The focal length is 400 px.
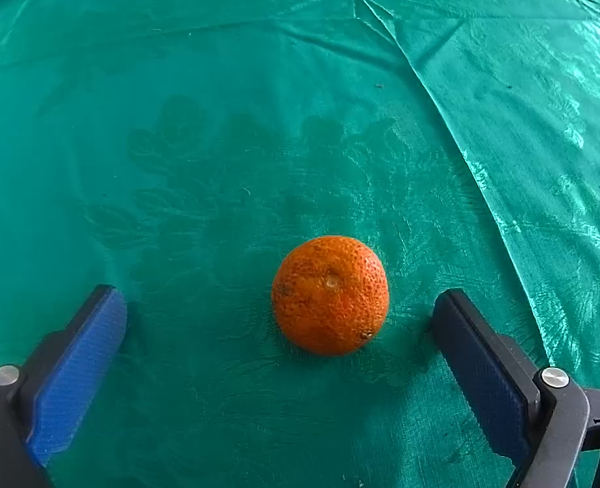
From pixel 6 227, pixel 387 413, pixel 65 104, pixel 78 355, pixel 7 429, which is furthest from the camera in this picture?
pixel 65 104

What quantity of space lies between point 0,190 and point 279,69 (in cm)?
13.9

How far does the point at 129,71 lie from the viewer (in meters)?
0.171

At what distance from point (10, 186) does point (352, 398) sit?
0.504 ft

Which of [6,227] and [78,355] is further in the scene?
[6,227]

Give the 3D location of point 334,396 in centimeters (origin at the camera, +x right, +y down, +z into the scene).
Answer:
(1.0, 4.4, 10.9)

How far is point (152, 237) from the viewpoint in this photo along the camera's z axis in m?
0.130

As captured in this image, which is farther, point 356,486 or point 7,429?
point 356,486

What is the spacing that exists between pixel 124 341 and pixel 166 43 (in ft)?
0.501

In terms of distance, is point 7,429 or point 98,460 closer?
point 7,429

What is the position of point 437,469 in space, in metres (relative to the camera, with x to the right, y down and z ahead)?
(0.040, 0.066, 0.098)

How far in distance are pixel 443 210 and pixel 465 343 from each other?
0.193ft

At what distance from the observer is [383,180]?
14.5cm

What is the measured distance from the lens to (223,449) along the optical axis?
3.94 inches

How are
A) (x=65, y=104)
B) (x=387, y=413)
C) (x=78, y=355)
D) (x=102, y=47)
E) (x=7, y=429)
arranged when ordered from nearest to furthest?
1. (x=7, y=429)
2. (x=78, y=355)
3. (x=387, y=413)
4. (x=65, y=104)
5. (x=102, y=47)

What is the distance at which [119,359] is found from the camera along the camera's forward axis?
11.0 centimetres

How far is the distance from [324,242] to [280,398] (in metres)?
0.046

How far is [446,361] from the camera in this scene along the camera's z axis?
0.375ft

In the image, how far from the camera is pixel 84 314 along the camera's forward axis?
0.310 ft

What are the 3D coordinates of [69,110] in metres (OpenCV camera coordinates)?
(-0.108, -0.059, 0.157)

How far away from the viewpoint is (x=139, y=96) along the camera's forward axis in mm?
162

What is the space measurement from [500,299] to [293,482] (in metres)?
0.087

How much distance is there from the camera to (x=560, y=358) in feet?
0.372
